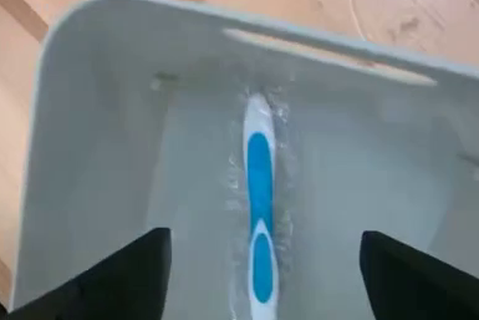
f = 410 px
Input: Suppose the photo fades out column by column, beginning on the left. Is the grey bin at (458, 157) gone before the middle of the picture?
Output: no
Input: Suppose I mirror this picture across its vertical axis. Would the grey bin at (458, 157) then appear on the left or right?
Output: left
